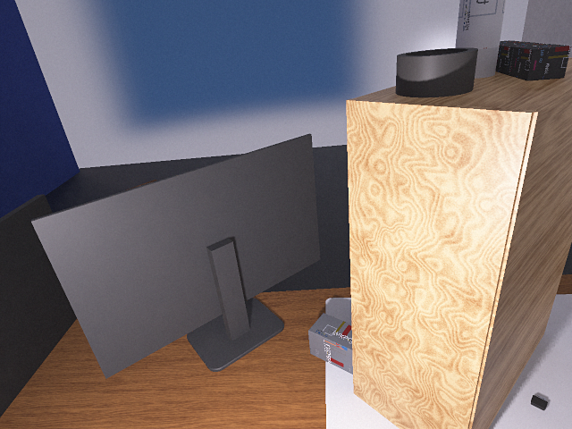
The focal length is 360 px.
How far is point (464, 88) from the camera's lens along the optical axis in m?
0.45

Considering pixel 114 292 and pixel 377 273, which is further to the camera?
pixel 114 292

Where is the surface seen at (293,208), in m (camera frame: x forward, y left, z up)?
(0.938, -0.020, 0.015)

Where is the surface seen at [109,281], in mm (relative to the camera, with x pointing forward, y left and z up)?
(698, 342, -131)

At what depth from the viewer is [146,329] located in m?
0.78

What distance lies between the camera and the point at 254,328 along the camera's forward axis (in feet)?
3.09

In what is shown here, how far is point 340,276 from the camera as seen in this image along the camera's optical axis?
2.46 m

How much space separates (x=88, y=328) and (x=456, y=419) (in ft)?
2.20

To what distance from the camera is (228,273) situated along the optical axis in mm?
836

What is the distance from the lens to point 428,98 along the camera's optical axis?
1.458ft

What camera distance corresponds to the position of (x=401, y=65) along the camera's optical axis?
1.518 ft

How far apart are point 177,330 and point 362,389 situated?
426 millimetres

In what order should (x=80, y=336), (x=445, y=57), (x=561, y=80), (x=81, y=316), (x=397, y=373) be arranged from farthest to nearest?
(x=80, y=336), (x=81, y=316), (x=397, y=373), (x=561, y=80), (x=445, y=57)

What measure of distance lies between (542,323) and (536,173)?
21.78 inches

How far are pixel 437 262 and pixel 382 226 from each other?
3.50 inches

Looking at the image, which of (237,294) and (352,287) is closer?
(352,287)

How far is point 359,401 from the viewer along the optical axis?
740 mm
